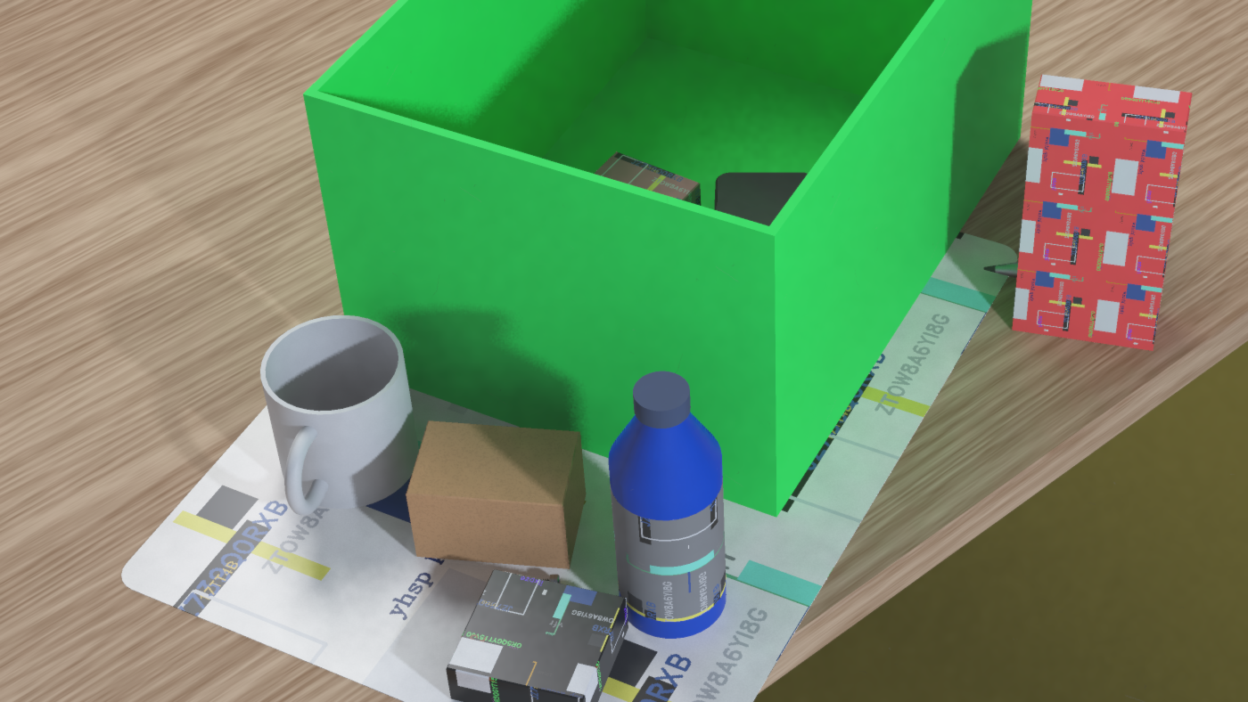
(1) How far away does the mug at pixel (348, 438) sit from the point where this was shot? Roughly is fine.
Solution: 1.3 m
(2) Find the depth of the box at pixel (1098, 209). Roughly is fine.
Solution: 1.4 m
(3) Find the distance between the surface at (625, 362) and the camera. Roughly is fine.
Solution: 1.3 m
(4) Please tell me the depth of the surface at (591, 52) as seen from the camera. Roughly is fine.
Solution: 1.6 m
